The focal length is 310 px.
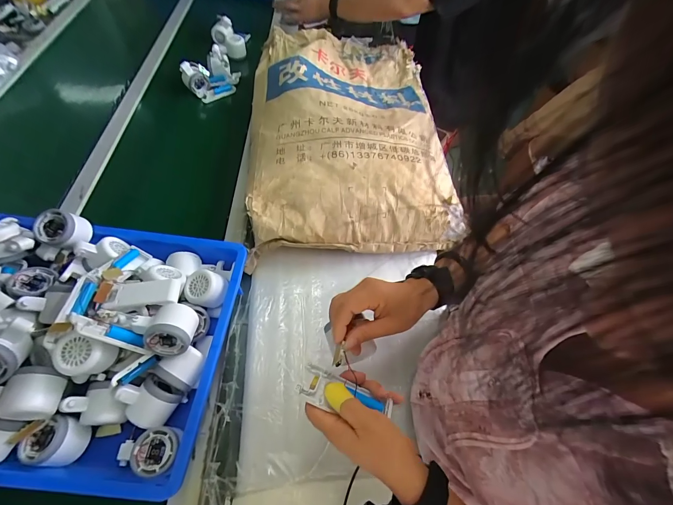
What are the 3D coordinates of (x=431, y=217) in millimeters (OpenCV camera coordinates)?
(187, -68, 613)

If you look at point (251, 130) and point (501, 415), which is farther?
point (251, 130)

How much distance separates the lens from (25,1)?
990 millimetres

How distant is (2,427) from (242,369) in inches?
11.45

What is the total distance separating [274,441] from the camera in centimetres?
47.1

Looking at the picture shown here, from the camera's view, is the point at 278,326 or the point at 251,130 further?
the point at 251,130

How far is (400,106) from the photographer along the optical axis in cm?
80.5

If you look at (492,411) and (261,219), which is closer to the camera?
(492,411)

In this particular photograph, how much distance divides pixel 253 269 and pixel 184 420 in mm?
264

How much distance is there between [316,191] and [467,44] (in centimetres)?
78.2

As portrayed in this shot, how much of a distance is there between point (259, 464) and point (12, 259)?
490 millimetres

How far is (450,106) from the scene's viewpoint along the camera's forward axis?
119.5 centimetres

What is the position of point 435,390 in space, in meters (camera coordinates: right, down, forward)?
(0.111, 0.155, 0.354)

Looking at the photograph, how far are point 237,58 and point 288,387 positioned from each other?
3.218 feet

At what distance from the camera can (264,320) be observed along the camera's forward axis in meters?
0.563

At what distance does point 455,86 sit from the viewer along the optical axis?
1083mm

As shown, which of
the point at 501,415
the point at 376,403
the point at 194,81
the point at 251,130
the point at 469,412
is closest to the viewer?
the point at 501,415

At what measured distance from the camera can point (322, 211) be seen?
586 mm

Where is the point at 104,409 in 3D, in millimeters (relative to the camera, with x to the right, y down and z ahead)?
(-314, 212, 424)

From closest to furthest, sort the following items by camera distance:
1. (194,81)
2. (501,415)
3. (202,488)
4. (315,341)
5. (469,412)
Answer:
(501,415), (469,412), (202,488), (315,341), (194,81)

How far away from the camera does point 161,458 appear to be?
1.335 ft

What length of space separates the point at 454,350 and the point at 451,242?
13.97 inches

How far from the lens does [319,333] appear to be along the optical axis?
1.836ft
